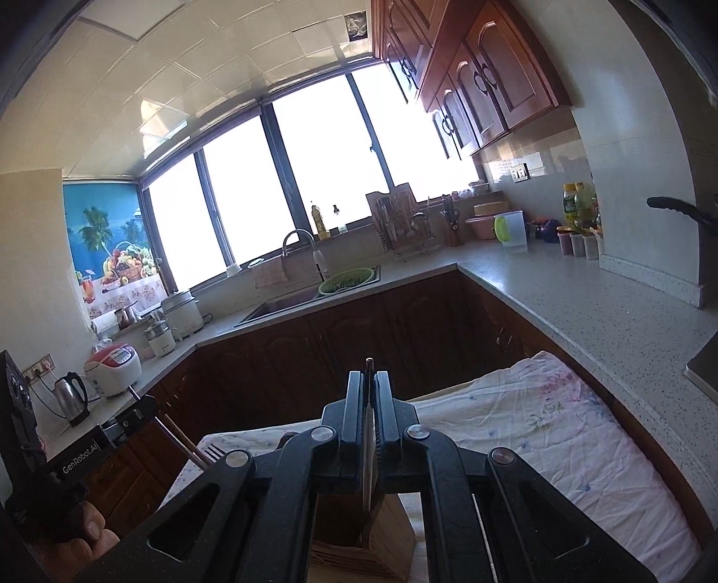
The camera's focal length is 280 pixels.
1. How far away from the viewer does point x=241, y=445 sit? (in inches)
about 18.9 in
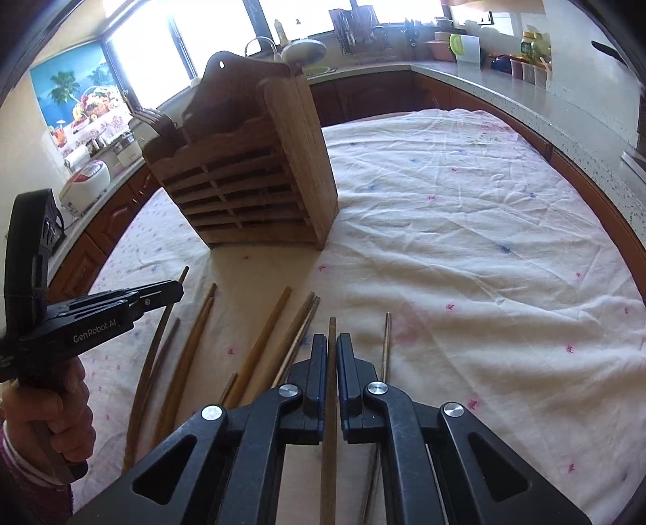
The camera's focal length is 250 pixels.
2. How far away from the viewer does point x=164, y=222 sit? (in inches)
about 13.7 in
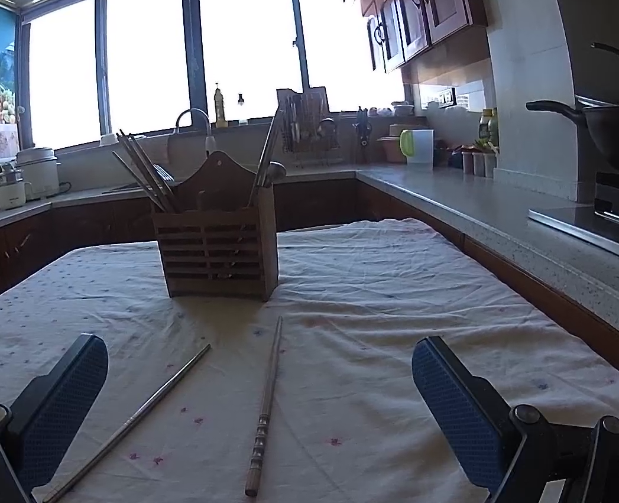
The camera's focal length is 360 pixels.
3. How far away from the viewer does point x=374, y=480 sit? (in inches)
about 7.1 in
